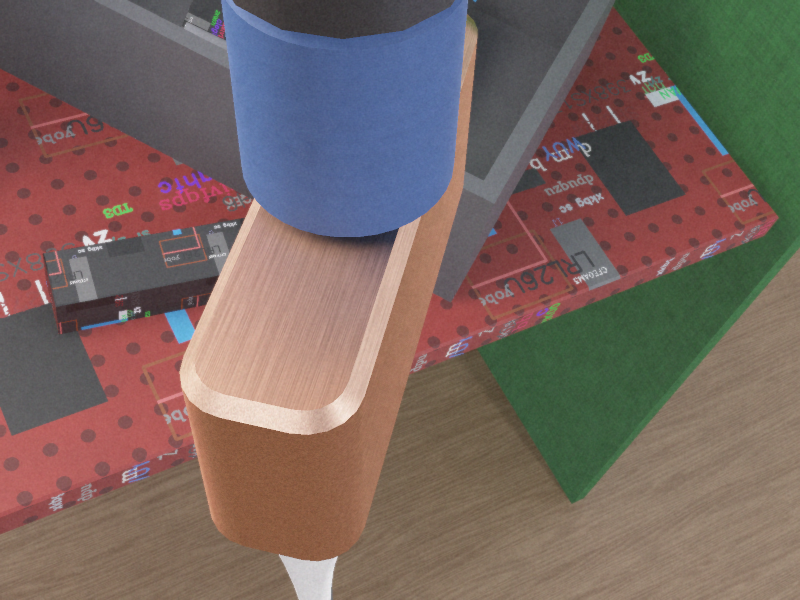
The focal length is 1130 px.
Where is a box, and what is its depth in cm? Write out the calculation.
Pixel: (137, 275)
Edges: (143, 235), (157, 314)
Size in pixels = sqrt((157 - 143)**2 + (314 - 235)**2) = 80 px
Real size ~ 5.4 cm
Depth = focal length * real size / size in pixels = 1130 * 5.4 / 80 = 76.3 cm
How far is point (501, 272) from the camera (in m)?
0.841
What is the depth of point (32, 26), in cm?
79.5
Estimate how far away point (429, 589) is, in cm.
137.0
